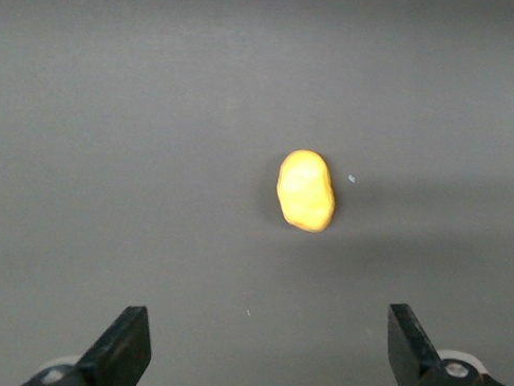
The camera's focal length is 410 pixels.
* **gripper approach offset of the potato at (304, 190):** 29.4 centimetres
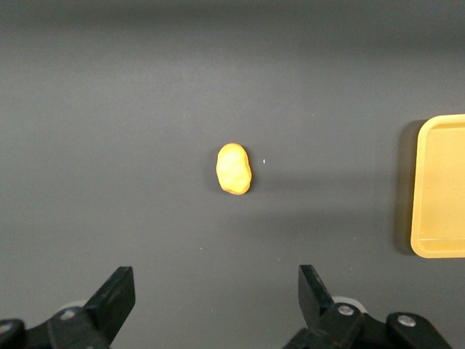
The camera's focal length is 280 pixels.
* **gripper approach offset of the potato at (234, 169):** 33.2 centimetres
